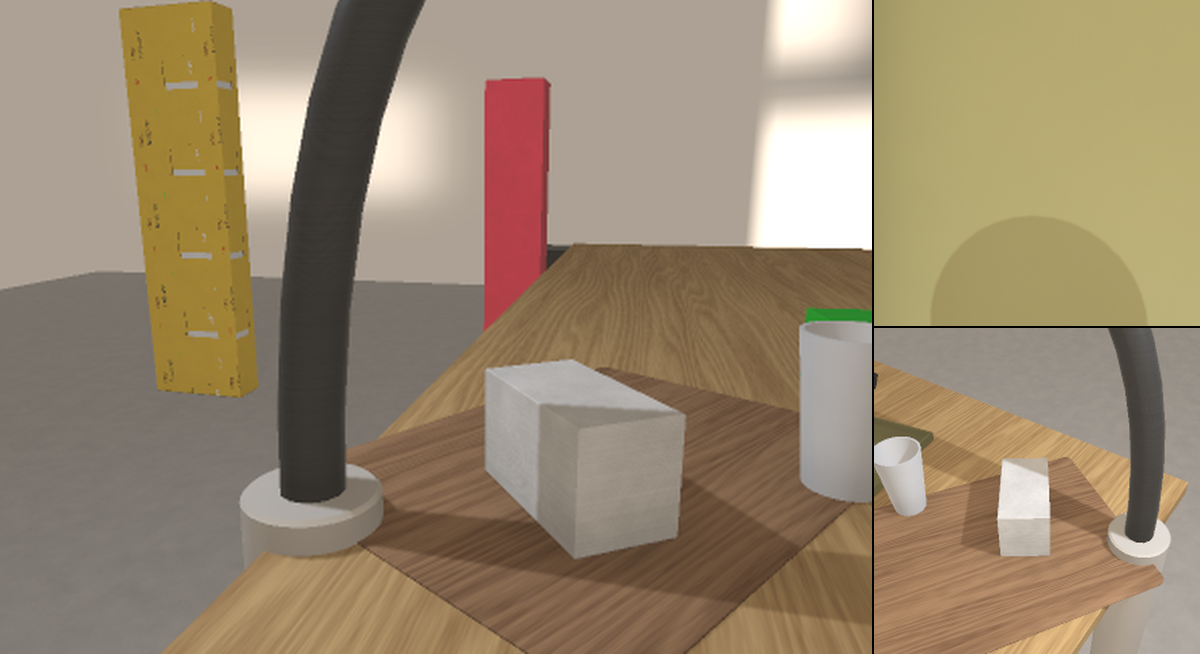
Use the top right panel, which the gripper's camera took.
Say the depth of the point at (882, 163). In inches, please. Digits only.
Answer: 8.3
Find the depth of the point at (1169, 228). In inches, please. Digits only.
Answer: 7.0
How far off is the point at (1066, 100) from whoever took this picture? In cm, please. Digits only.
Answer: 18.8
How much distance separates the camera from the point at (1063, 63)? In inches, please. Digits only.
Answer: 7.4
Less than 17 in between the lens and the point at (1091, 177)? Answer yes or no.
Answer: yes
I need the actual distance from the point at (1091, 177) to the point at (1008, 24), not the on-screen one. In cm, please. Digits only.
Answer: 6.3
